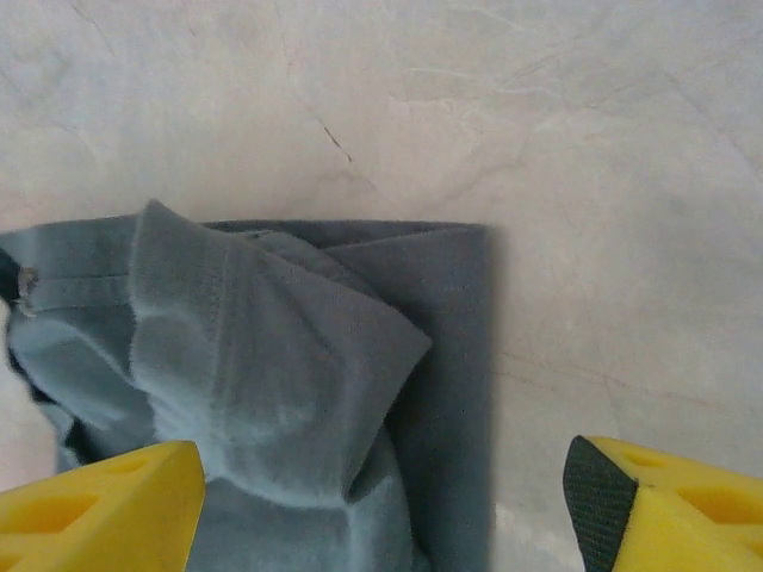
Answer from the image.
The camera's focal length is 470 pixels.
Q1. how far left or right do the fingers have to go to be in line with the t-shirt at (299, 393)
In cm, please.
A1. 2.2 centimeters to the left.

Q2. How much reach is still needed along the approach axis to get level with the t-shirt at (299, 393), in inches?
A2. 1.3 inches.

